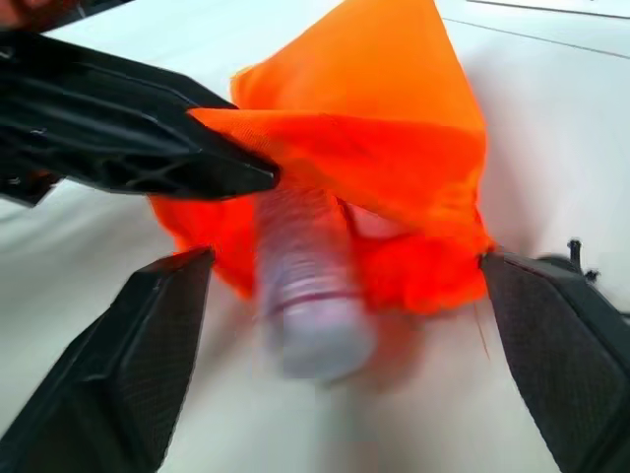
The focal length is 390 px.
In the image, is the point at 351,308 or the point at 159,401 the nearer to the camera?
the point at 159,401

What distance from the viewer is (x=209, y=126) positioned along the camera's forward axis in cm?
8.5

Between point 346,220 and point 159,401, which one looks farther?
point 346,220

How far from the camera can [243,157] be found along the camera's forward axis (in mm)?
87

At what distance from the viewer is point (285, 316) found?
0.348 feet

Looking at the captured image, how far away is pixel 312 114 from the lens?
0.289 feet

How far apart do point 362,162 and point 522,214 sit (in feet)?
0.303

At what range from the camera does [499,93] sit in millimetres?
206

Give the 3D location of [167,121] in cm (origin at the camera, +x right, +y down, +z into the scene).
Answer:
(-3.0, -2.4, 8.3)

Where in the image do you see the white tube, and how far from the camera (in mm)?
[310,295], 106 mm

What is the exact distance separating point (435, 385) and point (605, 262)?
7.3 cm

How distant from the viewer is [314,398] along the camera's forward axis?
0.120 metres

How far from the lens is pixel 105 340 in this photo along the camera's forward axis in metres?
0.061

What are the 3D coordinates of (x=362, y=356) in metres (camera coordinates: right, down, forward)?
(0.015, 0.034, 0.111)

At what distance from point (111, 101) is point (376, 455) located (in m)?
0.112

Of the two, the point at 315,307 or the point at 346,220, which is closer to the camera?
the point at 315,307

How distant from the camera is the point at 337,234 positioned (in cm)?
12.2
